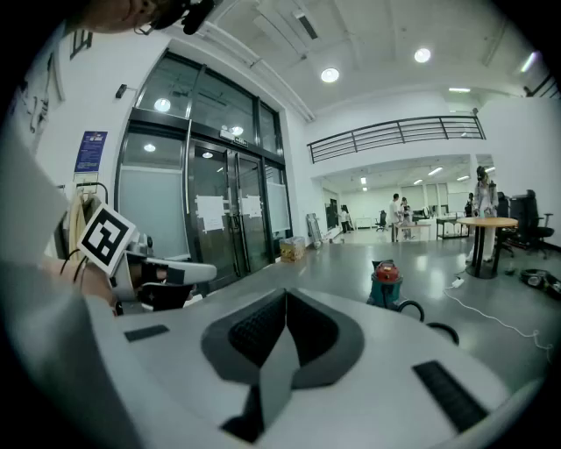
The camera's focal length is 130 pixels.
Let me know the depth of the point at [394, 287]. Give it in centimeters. 97
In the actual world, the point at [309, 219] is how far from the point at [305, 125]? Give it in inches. 150
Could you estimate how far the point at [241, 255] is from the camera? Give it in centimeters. 236
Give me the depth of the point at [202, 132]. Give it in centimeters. 171
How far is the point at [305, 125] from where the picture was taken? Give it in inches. 179
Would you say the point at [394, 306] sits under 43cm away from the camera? No
